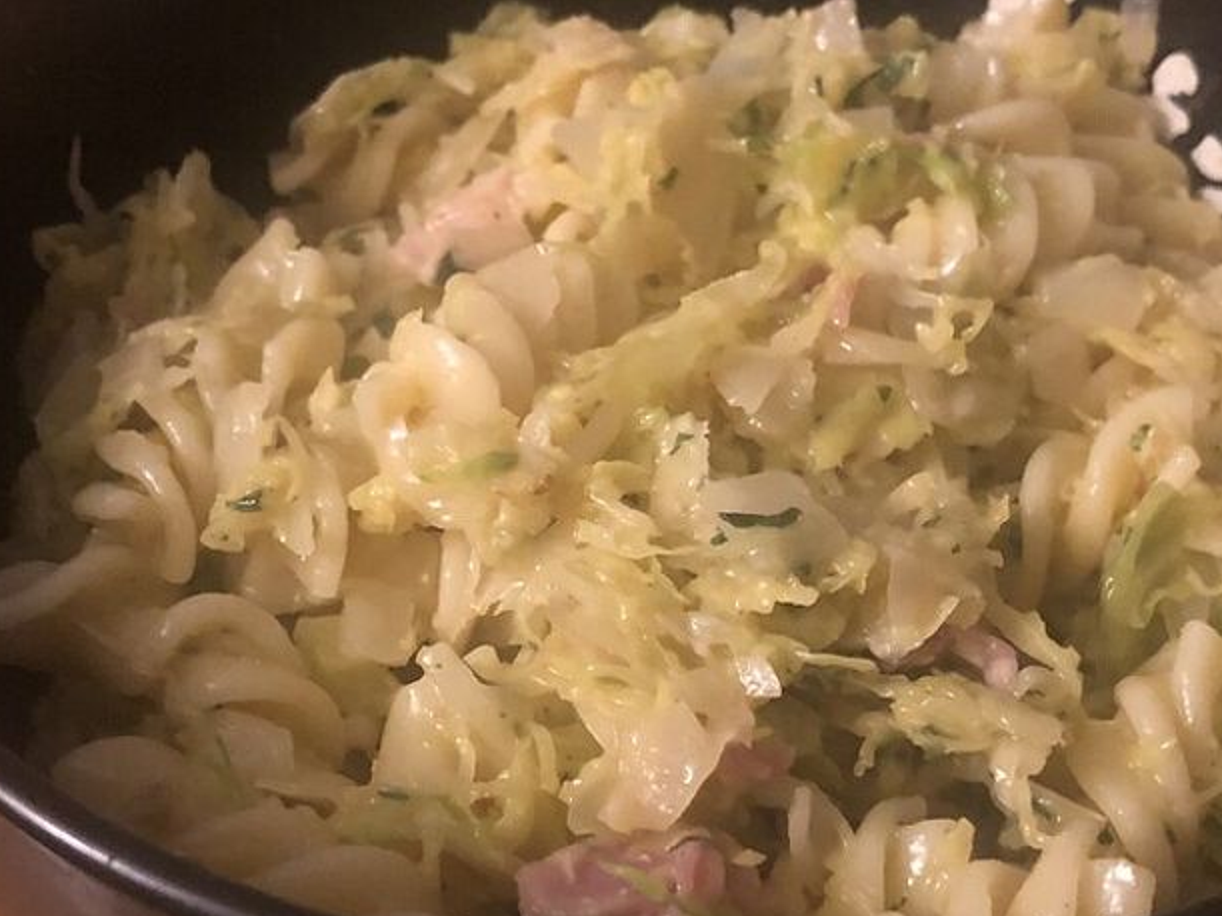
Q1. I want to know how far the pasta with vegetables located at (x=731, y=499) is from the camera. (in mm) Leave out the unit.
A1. 250

